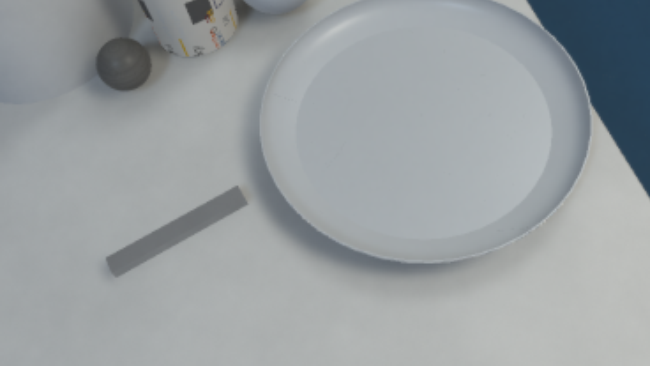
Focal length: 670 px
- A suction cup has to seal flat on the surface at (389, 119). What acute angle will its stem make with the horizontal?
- 90 deg
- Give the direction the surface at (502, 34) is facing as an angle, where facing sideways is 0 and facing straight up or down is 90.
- 64 deg
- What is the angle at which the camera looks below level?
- 61 deg
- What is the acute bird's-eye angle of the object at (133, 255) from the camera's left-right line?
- 30 deg
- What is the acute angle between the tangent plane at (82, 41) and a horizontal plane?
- 87 deg
